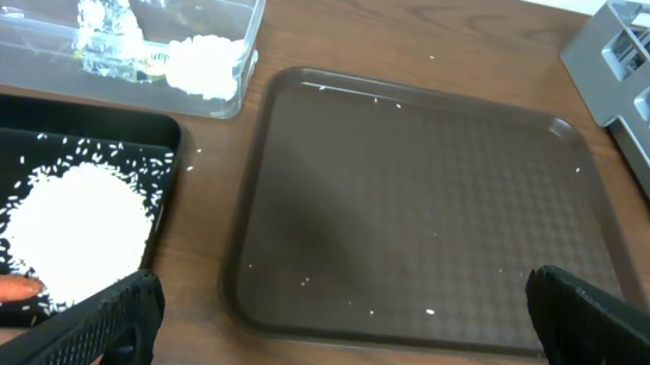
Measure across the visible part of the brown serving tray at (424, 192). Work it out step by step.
Real size ~ 41.7 cm
Edge pixels: (242, 193), (630, 258)
Size in the image = sqrt((630 - 242)**2 + (258 - 193)**2) = 393 px
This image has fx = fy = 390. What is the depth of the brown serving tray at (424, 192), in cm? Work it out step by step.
Depth = focal length * real size / size in the image = 390 * 41.7 / 393 = 41.4 cm
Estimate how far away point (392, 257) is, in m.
0.364
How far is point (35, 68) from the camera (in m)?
0.369
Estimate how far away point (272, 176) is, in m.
0.389
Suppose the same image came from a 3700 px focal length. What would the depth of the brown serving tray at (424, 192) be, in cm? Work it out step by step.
Depth = focal length * real size / size in the image = 3700 * 41.7 / 393 = 392.6 cm
